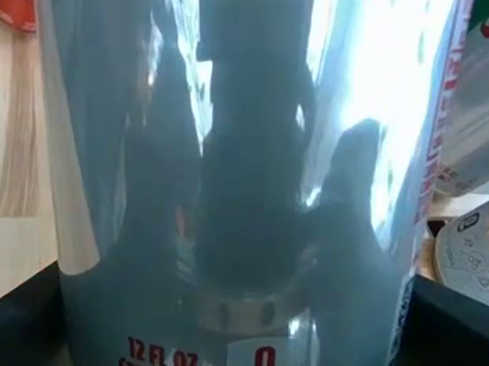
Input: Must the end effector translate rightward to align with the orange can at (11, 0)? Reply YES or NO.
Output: NO
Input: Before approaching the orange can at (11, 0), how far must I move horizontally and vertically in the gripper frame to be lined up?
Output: left 0.160 m, then up 0.082 m
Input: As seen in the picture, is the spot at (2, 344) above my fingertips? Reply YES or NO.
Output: NO
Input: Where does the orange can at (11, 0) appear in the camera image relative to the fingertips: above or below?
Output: above
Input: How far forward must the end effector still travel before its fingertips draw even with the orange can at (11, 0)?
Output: 0.309 m
